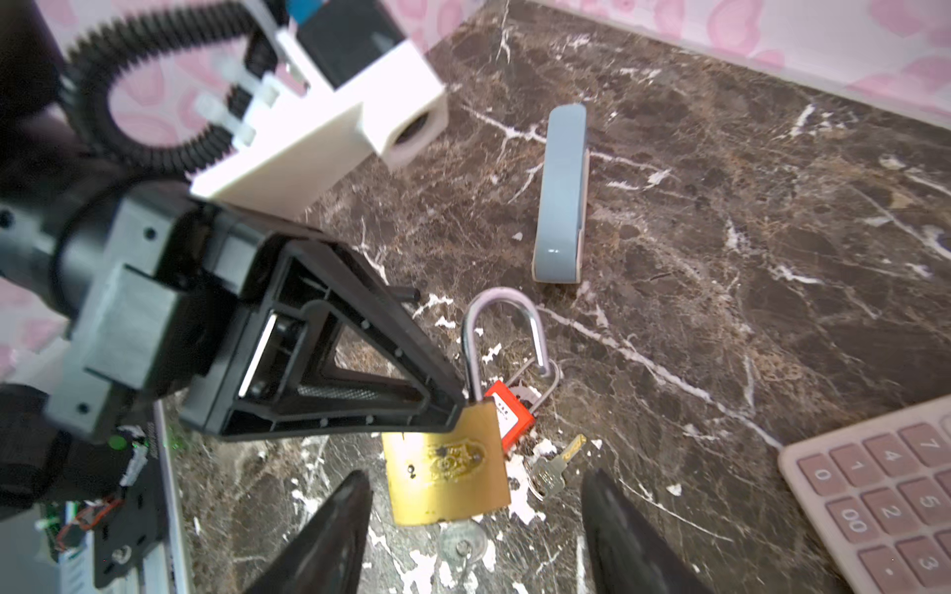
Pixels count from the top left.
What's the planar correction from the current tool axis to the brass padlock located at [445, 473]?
The gripper should go 1 centimeter left and 3 centimeters down.
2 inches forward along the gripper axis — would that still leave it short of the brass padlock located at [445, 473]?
nope
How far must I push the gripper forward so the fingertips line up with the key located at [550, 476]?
Estimated 10 centimeters.
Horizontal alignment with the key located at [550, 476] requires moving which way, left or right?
Easy: right.
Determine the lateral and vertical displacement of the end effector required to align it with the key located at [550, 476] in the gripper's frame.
The sideways and vertical offset from the gripper's axis to the key located at [550, 476] is 6 centimeters right and 13 centimeters down.
